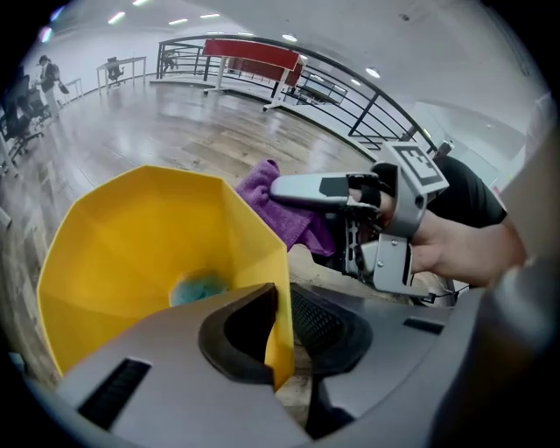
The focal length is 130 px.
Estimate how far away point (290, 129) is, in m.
1.211
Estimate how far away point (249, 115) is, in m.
1.104
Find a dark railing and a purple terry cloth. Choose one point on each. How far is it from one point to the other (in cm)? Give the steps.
Dark railing: at (370, 117), depth: about 158.4 cm
Purple terry cloth: at (296, 226), depth: about 13.4 cm
Offset across the image: about 225.9 cm
Depth offset = 158.4 - 13.4 = 145.0 cm
Distance = sqrt(offset across the image^2 + depth offset^2) = sqrt(225.9^2 + 145.0^2) = 268.4 cm
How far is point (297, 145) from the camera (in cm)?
99.8
